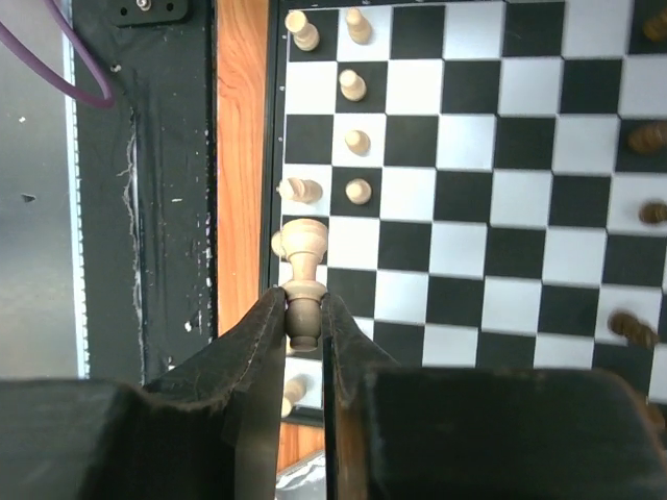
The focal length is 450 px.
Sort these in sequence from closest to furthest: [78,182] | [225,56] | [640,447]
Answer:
1. [640,447]
2. [225,56]
3. [78,182]

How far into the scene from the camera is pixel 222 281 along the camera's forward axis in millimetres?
360

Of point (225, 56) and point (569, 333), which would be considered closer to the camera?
point (569, 333)

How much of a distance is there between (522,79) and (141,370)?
14.44 inches

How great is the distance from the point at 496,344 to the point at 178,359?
25.3 centimetres

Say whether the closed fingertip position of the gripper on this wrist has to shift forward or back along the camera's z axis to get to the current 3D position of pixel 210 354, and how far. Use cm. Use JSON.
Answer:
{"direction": "back", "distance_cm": 6.0}

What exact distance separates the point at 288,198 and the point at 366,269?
0.074 meters

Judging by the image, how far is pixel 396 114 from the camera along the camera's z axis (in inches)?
11.89

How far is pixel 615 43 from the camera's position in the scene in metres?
0.275

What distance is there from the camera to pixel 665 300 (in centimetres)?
28.4

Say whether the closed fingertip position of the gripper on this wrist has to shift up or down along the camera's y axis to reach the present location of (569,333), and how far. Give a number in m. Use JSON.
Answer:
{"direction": "down", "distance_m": 0.038}

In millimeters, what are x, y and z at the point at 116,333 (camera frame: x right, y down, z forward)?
(-188, 72, 380)

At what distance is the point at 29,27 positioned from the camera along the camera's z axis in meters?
0.367

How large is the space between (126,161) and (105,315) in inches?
5.23

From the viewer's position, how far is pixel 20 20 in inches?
14.51

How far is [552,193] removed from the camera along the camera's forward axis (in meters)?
0.289

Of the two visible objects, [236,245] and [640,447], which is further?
[236,245]

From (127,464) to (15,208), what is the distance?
0.445 m

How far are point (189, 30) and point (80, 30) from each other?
0.315 ft

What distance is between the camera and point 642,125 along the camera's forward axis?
0.905ft

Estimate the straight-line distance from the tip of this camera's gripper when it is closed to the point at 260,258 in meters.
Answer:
0.187

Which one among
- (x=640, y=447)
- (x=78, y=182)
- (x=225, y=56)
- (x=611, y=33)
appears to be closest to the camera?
(x=640, y=447)

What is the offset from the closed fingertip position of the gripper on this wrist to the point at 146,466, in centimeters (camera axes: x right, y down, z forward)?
(-0.7, 0.2, -11.0)

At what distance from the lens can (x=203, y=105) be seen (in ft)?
1.142

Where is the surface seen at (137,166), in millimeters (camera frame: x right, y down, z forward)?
(-161, -69, 362)

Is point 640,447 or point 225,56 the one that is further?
point 225,56

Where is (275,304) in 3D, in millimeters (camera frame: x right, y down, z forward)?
(-16, 15, 125)
